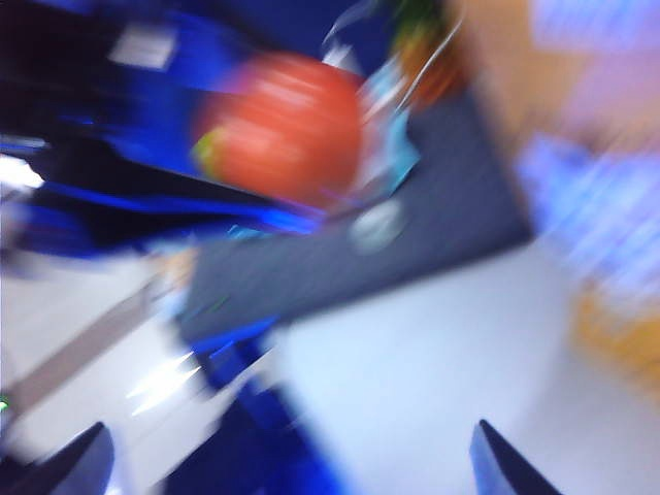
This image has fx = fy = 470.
Own-frame vertical fingertip shift toward the held orange at pixel <277, 130> - Up.
L/R of the held orange at pixel <277, 130> w.r.t. gripper - Left.
depth reading for the held orange at pixel <277, 130> - 0.176 m.
